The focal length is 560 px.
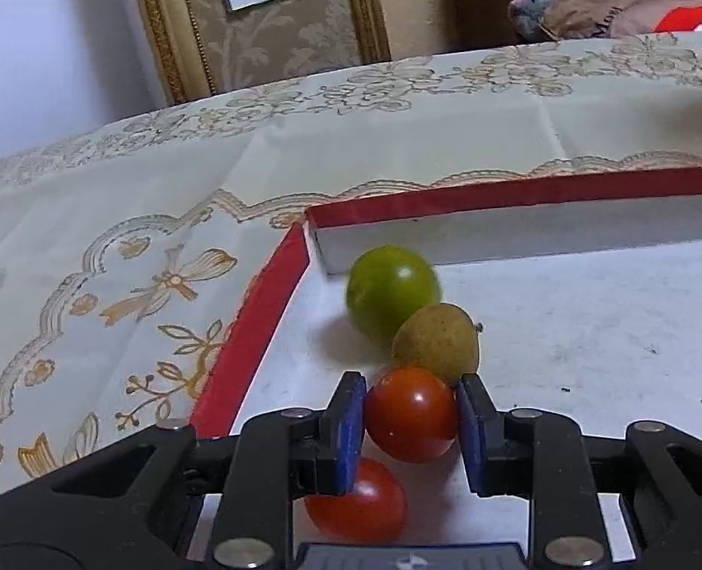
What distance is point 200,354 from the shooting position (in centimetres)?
22.8

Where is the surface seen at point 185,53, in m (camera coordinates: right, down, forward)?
(-0.246, -0.328, 0.743)

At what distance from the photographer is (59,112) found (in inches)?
29.66

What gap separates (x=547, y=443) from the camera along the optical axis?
91mm

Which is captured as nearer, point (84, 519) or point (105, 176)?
point (84, 519)

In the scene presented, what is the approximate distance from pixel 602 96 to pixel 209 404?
333 mm

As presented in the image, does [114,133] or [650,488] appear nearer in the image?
[650,488]

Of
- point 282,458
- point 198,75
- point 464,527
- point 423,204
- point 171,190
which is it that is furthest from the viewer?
point 198,75

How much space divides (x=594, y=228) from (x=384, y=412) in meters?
0.13

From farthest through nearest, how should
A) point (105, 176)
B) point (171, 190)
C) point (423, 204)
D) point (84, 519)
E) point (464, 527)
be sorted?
point (105, 176) → point (171, 190) → point (423, 204) → point (464, 527) → point (84, 519)

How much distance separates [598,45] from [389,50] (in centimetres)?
61.4

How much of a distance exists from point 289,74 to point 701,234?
782 millimetres

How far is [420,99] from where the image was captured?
404 mm

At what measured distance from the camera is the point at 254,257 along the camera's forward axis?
279 millimetres

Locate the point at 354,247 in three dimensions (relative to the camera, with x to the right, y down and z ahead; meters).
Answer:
(0.001, -0.015, 0.234)

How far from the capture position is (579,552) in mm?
60

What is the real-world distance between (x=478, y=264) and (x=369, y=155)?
0.467 feet

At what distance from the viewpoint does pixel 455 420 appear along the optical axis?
138 mm

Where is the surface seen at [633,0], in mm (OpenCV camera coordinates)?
(508, -521, 846)

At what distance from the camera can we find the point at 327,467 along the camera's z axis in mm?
101

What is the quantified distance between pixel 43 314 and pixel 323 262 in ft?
0.55

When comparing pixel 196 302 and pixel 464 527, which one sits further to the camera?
pixel 196 302

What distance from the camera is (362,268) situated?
0.19 meters
